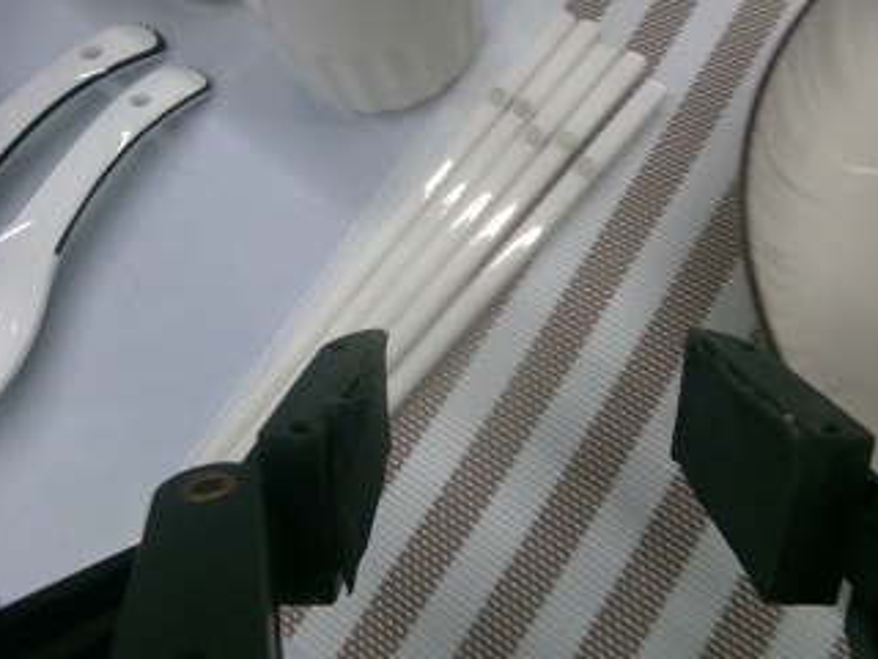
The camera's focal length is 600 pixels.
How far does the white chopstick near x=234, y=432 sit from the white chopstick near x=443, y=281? 2.5 inches
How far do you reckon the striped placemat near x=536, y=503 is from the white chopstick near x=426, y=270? 2.5 inches
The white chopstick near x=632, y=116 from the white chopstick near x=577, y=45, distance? 1.1 inches
